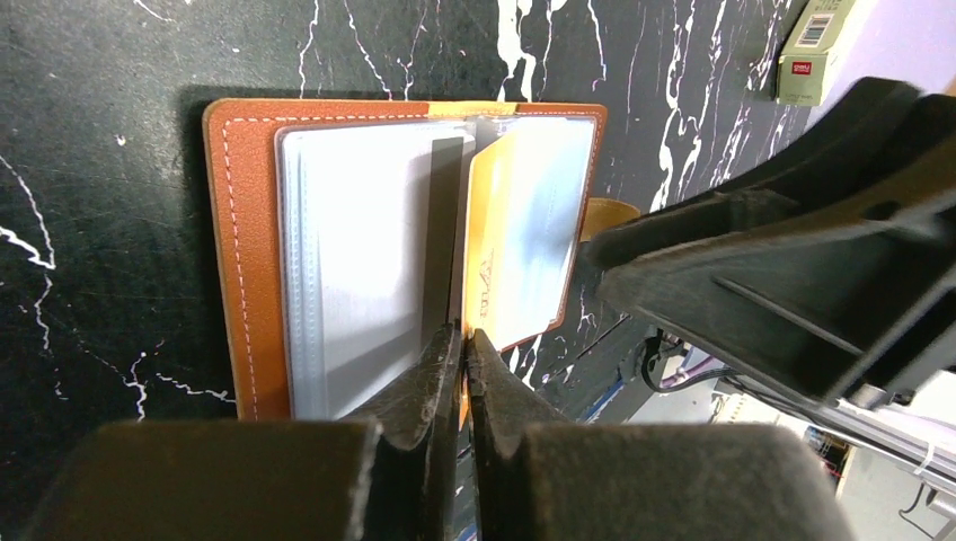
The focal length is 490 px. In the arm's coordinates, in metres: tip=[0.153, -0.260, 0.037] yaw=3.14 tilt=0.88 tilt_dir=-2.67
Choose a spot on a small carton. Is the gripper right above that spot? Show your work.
Small carton: at (816, 51)
Spot straight below the gripper: (430, 316)
Offset right in the picture ~ 0.376 m
Offset up in the picture ~ 0.059 m
Picture right, in the arm's axes = (cos(yaw), sin(yaw)) = (cos(3.14), sin(3.14)) = (-1.000, 0.002)
Picture up, in the arm's axes = (-sin(yaw), cos(yaw)) = (-0.002, -1.000)
Move = offset right * picture right + offset up * picture up = 0.376 * (-1.000, 0.002) + 0.059 * (-0.002, -1.000) = (-0.376, -0.058) m
Goal = tip + move = (0.153, -0.260) + (-0.376, -0.058) = (-0.223, -0.318) m
Distance to move = sqrt((-0.376)**2 + (-0.058)**2) = 0.380 m
Lined up (within 0.02 m)? 0.380 >= 0.02, so no
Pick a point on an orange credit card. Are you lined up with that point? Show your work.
Orange credit card: at (493, 249)
Spot straight below the gripper: (430, 316)
Offset right in the picture ~ 0.028 m
Offset up in the picture ~ 0.014 m
Picture right, in the arm's axes = (cos(yaw), sin(yaw)) = (cos(3.14), sin(3.14)) = (-1.000, 0.002)
Picture up, in the arm's axes = (-sin(yaw), cos(yaw)) = (-0.002, -1.000)
Move = offset right * picture right + offset up * picture up = 0.028 * (-1.000, 0.002) + 0.014 * (-0.002, -1.000) = (-0.028, -0.014) m
Goal = tip + move = (0.153, -0.260) + (-0.028, -0.014) = (0.125, -0.274) m
Distance to move = sqrt((-0.028)**2 + (-0.014)**2) = 0.031 m
Lined up (within 0.02 m)? 0.031 >= 0.02, so no
